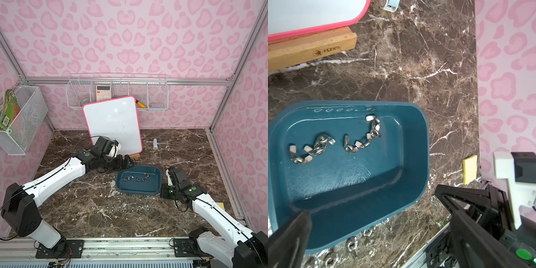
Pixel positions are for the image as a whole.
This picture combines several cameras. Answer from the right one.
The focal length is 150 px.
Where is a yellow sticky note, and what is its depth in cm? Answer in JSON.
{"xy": [470, 171], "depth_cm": 49.6}
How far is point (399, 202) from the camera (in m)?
0.259
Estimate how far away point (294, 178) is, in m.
0.212
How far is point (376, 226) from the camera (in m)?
0.301
